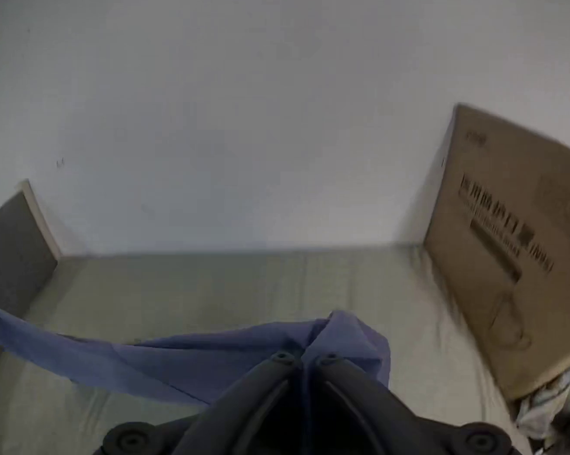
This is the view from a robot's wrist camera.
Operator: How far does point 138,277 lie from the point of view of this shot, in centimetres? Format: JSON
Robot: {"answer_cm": 69.0}
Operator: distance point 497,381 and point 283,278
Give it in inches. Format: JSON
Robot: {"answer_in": 24.2}
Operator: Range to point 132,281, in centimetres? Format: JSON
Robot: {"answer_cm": 67.6}
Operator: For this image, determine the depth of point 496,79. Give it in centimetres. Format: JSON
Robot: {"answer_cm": 44.4}
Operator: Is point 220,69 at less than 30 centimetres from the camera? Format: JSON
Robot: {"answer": false}
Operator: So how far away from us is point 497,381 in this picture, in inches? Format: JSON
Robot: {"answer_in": 13.1}
